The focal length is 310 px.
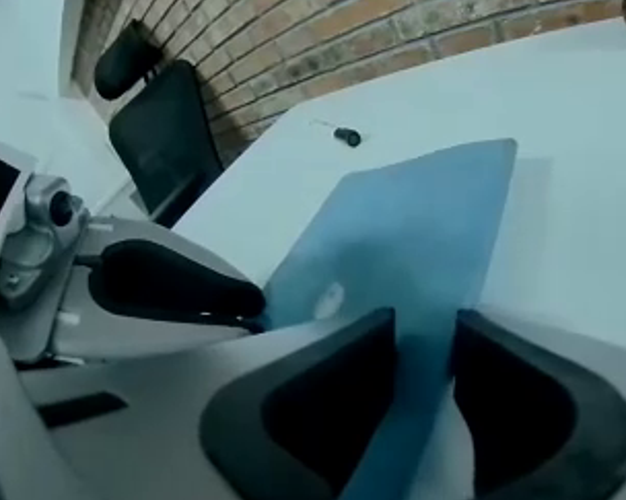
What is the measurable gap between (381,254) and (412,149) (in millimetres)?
132

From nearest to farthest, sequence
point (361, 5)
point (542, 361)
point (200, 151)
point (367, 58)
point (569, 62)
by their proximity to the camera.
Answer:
point (542, 361) → point (569, 62) → point (361, 5) → point (367, 58) → point (200, 151)

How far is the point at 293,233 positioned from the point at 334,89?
510 mm

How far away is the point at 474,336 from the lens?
83 mm

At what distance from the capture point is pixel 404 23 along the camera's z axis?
0.42m

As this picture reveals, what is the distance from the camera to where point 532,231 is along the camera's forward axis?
12.9 cm

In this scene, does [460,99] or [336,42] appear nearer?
[460,99]

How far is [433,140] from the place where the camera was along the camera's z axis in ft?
0.76

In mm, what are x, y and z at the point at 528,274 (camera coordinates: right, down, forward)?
(94, 16, 121)

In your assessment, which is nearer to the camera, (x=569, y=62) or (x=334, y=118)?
(x=569, y=62)

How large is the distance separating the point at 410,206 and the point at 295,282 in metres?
0.08

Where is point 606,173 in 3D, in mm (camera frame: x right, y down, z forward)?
(150, -32, 112)

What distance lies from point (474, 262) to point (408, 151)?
0.15 metres

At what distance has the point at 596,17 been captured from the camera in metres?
0.23

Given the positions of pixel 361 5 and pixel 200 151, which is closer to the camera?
pixel 361 5

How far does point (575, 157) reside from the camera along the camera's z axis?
13.1cm

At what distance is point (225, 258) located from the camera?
0.31 m

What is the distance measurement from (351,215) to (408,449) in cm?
12.2

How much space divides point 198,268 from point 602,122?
0.27m

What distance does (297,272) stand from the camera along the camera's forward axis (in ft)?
0.64

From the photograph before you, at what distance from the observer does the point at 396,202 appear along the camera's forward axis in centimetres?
16.1

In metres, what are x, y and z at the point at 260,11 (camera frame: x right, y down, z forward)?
(-0.153, -0.502, 0.583)

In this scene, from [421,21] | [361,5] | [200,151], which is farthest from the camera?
[200,151]
